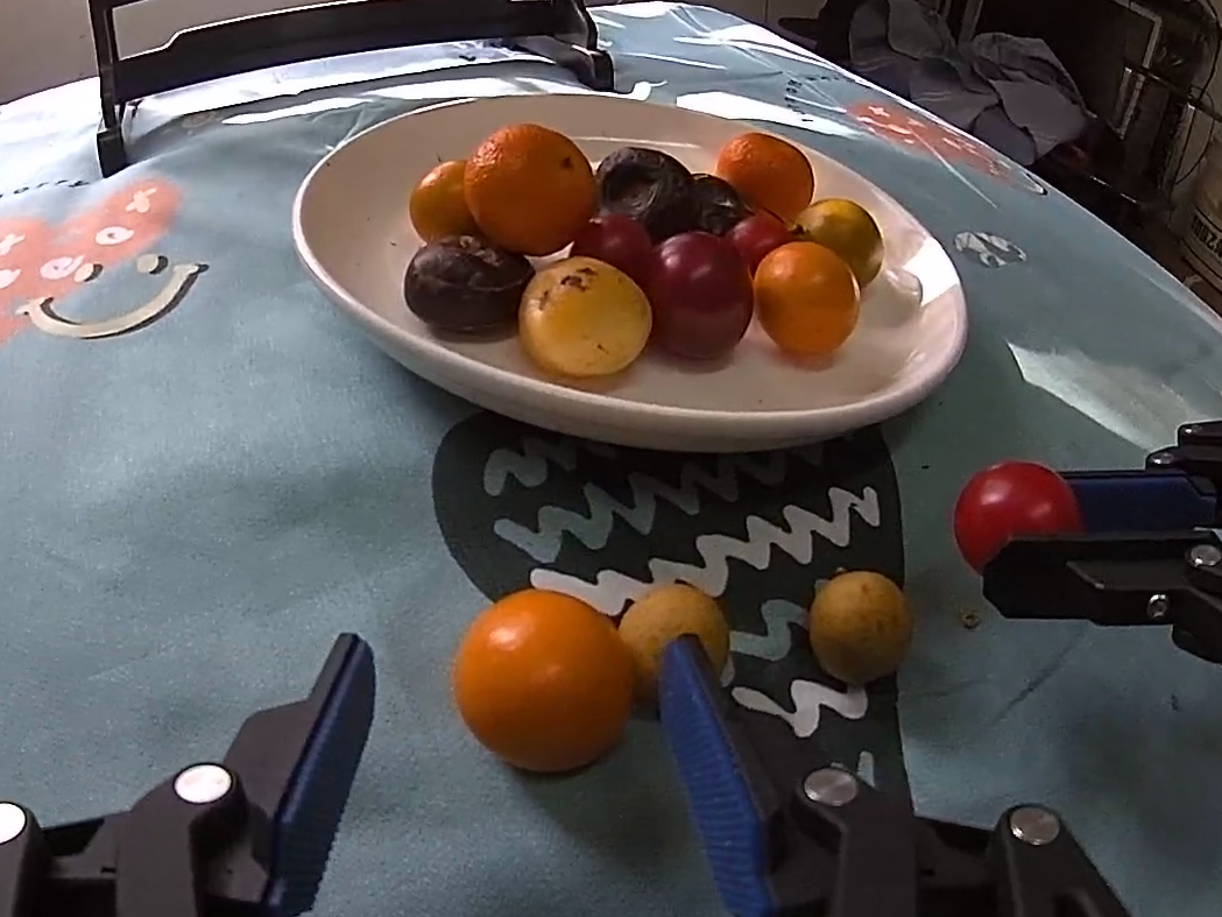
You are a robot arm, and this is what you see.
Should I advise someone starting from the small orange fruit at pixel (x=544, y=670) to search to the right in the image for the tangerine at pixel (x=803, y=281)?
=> yes
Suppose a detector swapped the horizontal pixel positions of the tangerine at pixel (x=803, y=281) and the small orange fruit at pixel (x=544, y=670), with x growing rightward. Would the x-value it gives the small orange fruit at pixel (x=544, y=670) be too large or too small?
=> too large
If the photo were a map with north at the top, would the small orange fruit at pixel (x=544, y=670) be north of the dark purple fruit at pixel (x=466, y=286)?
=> no
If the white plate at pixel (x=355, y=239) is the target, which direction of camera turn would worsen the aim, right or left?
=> right
